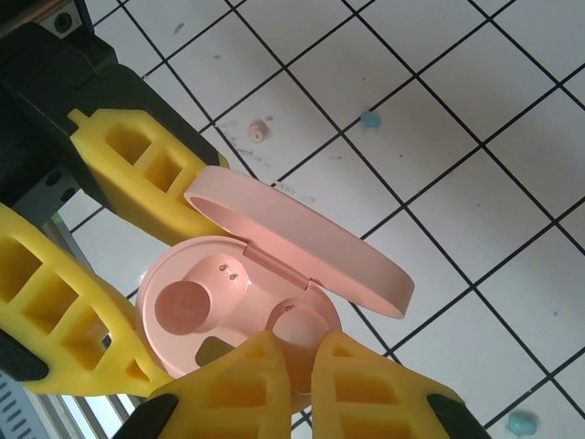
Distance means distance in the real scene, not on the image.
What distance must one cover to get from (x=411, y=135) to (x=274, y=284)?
1.033 ft

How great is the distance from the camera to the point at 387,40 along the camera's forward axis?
0.390 metres

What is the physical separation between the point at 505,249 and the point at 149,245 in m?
0.358

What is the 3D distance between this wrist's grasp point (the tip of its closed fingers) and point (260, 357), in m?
0.018

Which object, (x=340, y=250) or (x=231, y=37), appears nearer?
(x=340, y=250)

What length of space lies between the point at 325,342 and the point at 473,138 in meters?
0.348

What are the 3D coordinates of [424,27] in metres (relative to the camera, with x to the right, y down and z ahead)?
(0.143, -0.211, 0.387)

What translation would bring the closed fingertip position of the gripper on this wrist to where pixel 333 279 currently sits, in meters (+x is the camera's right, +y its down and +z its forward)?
(0.009, -0.019, 0.006)

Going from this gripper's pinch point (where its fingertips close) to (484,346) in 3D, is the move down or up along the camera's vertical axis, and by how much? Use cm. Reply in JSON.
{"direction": "down", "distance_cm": 7.9}

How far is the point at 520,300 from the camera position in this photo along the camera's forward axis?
333mm

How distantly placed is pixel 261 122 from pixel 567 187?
0.310 m

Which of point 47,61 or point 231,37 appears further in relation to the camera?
point 231,37

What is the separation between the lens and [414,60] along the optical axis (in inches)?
15.05

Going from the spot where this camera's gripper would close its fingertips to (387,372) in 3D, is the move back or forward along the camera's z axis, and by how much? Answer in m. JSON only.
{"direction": "back", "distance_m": 0.023}

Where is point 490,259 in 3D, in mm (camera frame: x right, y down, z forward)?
(189, 34, 342)

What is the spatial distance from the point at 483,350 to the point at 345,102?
27.8cm

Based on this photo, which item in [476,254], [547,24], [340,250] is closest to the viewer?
[340,250]

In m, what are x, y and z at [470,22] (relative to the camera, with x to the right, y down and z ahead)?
(0.190, -0.215, 0.382)

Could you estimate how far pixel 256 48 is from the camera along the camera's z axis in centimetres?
40.6

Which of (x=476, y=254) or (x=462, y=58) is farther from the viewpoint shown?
(x=462, y=58)

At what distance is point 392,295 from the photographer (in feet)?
0.268

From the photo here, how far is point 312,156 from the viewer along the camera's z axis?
14.89 inches

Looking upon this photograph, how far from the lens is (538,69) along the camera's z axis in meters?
0.366

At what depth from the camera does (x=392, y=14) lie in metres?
0.394

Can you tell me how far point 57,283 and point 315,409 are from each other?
0.071 meters

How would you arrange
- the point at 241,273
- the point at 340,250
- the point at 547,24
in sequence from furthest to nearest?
the point at 547,24
the point at 241,273
the point at 340,250

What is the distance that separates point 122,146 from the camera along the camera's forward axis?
0.102 metres
